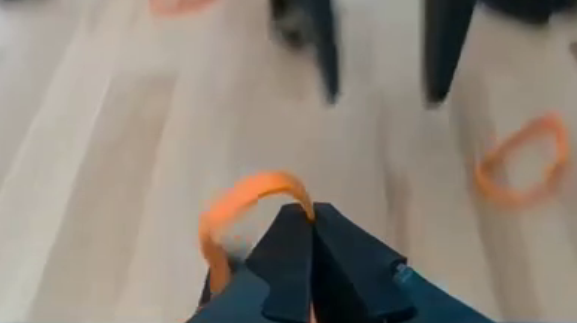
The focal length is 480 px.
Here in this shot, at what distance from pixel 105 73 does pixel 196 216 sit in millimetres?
147

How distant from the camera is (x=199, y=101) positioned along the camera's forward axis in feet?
1.079

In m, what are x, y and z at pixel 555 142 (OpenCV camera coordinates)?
(0.163, -0.012, 0.303)

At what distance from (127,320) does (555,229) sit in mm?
230

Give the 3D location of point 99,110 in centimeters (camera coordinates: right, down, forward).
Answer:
(-13.1, -3.5, 32.6)

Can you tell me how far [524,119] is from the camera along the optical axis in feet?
1.030

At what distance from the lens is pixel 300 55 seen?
0.355 meters

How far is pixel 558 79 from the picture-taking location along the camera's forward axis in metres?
0.335

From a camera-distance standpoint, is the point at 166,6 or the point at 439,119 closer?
the point at 439,119

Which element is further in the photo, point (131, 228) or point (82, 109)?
point (82, 109)

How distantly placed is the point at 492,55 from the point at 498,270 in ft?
0.549

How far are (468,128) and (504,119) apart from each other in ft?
0.082

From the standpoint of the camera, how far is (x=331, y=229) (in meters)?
0.092

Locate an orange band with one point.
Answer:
[242, 204]

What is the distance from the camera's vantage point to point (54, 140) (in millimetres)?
311

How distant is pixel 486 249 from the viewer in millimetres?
261

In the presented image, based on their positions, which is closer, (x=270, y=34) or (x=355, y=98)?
(x=355, y=98)

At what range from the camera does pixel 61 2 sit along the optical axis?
1.325 ft
